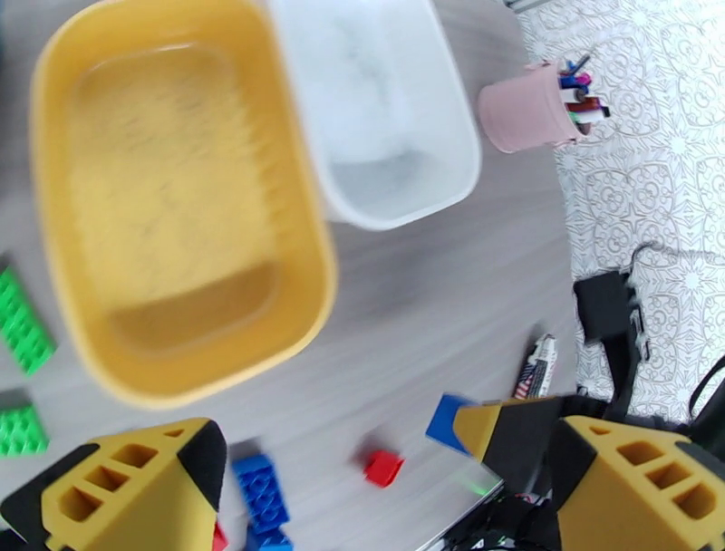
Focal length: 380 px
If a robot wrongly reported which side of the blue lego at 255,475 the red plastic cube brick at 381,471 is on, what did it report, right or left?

left

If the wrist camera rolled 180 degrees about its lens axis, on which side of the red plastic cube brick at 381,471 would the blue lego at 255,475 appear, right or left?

right

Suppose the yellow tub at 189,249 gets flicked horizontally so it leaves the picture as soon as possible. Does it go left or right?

left

